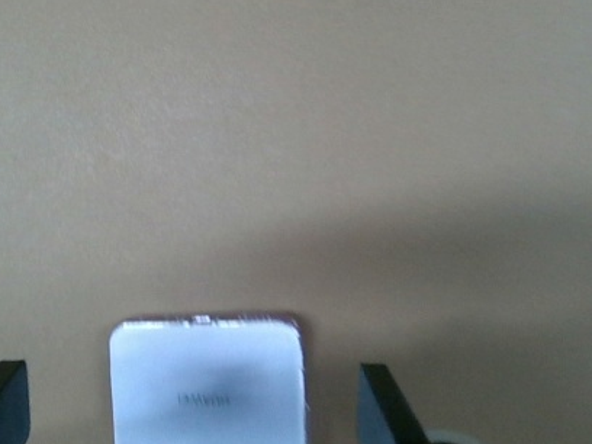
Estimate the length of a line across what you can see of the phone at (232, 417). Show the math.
Physical span ~ 7.2 cm
Endpoints: (114, 424), (306, 414)
Span in the image = sqrt((306 - 114)**2 + (424 - 414)**2) = 192 px
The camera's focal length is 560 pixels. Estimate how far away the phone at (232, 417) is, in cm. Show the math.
Depth = focal length * physical span / span in the image = 560 * 7.2 / 192 = 21.0 cm
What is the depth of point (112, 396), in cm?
21.4
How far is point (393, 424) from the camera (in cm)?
11.7
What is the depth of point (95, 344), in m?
0.234
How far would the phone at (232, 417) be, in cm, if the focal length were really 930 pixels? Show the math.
Depth = focal length * physical span / span in the image = 930 * 7.2 / 192 = 34.9 cm
